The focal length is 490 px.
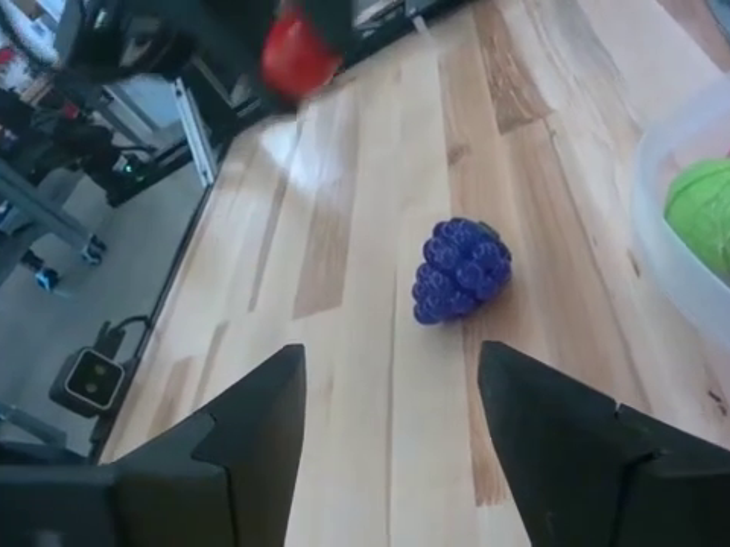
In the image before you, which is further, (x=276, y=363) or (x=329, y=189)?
(x=329, y=189)

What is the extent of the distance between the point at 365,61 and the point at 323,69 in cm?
51.0

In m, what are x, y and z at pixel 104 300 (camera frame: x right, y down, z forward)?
(-1.544, 0.157, 2.850)

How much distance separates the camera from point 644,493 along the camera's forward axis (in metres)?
0.056

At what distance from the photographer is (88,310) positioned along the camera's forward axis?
2.875 m

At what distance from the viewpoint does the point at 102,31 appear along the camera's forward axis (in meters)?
0.209

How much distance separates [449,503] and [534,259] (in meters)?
0.142

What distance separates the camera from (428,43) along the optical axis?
21.93 inches

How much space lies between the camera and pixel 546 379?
3.35 inches

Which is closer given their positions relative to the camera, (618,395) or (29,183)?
(618,395)

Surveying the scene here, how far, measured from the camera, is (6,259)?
128.94 inches

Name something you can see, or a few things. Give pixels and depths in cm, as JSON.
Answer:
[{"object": "green cabbage", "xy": [723, 208], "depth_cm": 19.6}]

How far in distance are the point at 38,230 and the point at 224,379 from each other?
146.38 inches

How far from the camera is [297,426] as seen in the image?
0.091 meters

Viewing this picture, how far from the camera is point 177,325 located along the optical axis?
465 millimetres

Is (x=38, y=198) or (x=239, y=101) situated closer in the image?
(x=239, y=101)

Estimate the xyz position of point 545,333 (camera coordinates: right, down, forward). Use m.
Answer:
(0.092, 0.031, 0.255)

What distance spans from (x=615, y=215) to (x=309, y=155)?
0.343m
